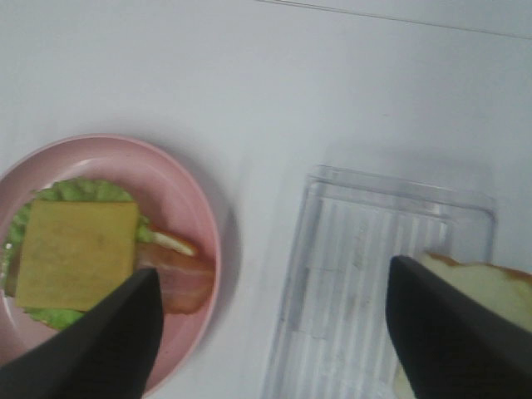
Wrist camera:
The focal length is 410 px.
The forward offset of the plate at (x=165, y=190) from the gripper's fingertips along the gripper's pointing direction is 21 cm.
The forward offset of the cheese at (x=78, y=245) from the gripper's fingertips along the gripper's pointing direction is 18 cm.
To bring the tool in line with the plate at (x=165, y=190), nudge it left.
